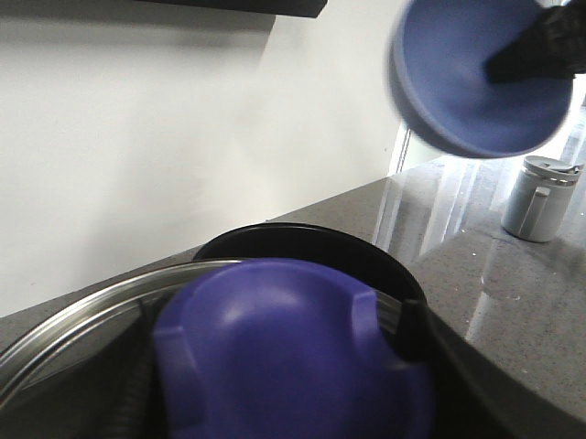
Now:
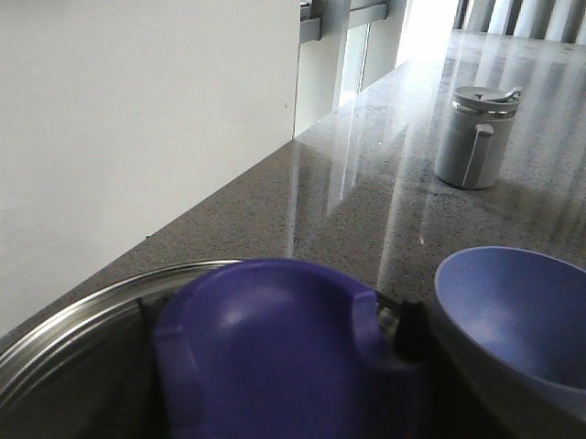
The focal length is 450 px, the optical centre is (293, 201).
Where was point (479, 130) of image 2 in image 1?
[536, 191]
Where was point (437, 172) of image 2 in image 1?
[502, 222]
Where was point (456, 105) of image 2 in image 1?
[524, 169]
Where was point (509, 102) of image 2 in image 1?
[570, 173]
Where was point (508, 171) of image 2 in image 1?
[571, 234]
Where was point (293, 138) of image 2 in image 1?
[386, 176]
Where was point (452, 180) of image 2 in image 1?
[512, 229]
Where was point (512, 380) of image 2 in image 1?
on the gripper
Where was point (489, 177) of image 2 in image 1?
[546, 234]
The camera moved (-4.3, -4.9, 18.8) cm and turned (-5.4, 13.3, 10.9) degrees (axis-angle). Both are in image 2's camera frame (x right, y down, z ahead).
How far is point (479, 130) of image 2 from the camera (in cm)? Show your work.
In image 1: (536, 191)
Lens distortion: small
With the camera's turn undone = (536, 191) rotated by (5.4, -13.3, -10.9) degrees = (407, 118)
Shift in x = 407 - 479 = -72 px
Pixels from centre = 407 - 293 = 114 px
Depth = (focal length × move right - pixels from centre × move ahead) / shift = (450 × (-4.3) - 114 × 18.8) / (-72) = (-1935 - 2143.2) / (-72) = -4078.2 / (-72) = 56.6 cm
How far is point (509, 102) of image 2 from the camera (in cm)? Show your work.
In image 1: (570, 173)
Lens distortion: small
With the camera's turn undone = (570, 173) rotated by (5.4, -13.3, -10.9) degrees = (432, 97)
Shift in x = 432 - 509 = -77 px
Pixels from centre = 432 - 293 = 139 px
Depth = (focal length × move right - pixels from centre × move ahead) / shift = (450 × (-4.3) - 139 × 18.8) / (-77) = (-1935 - 2613.2) / (-77) = -4548.2 / (-77) = 59.1 cm
